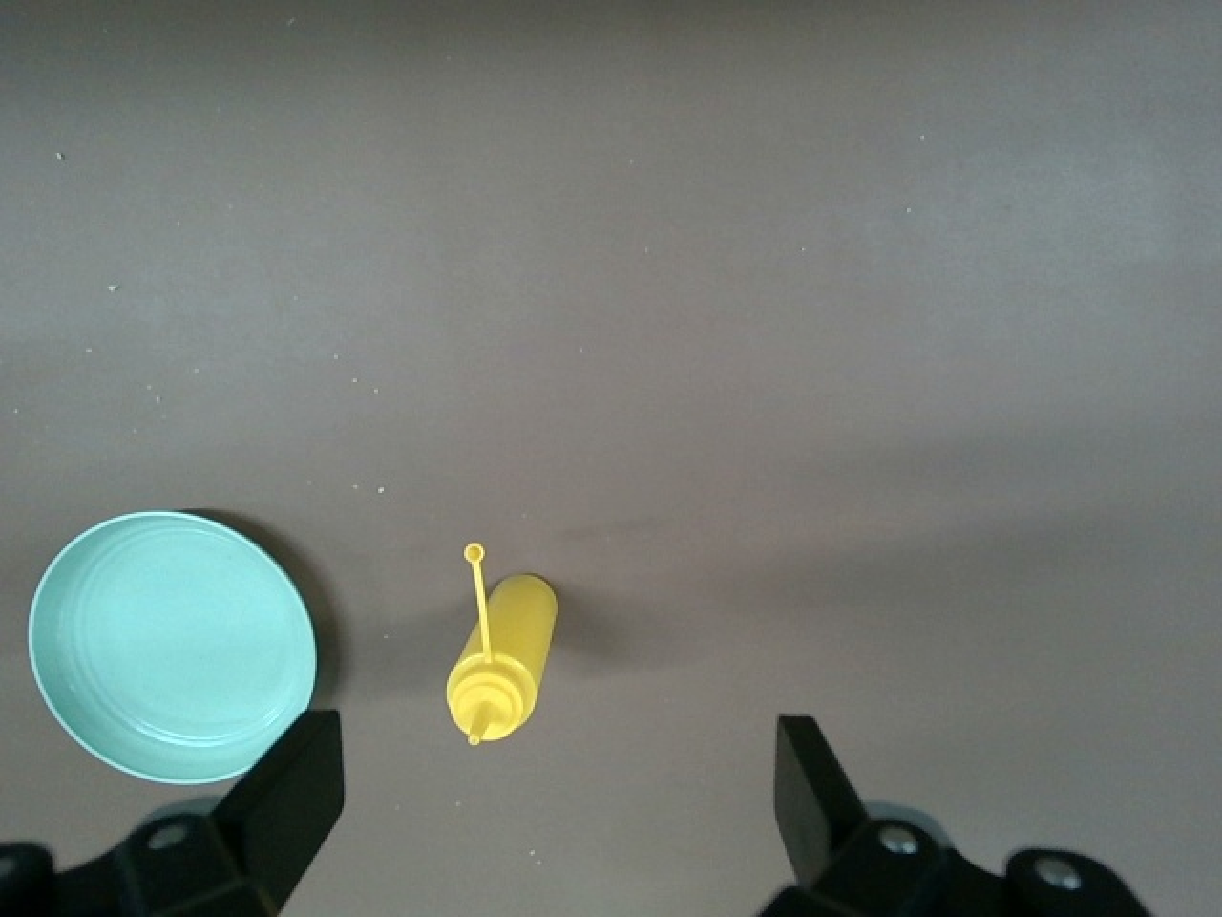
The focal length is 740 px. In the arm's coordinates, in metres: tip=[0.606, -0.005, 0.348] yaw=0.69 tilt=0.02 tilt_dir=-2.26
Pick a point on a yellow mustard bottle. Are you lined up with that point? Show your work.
Yellow mustard bottle: pixel (499, 660)
Where the gripper would land: (606, 487)
Offset right in the image: about -0.053 m
Offset up in the image: about -0.069 m
Image right, in the arm's axes = (cos(yaw), sin(yaw)) = (cos(0.69), sin(0.69)) = (0.771, 0.637)
Image up, in the arm's axes = (-sin(yaw), cos(yaw)) = (-0.637, 0.771)
Move = offset right * image right + offset up * image up = -0.053 * (0.771, 0.637) + (-0.069) * (-0.637, 0.771) = (0.003, -0.087) m
New position = tip + move = (0.606, -0.005) + (0.003, -0.087) = (0.609, -0.092) m
Length of the move = sqrt(0.003^2 + (-0.087)^2) = 0.087 m
Lined up (within 0.02 m)? 0.087 >= 0.02, so no
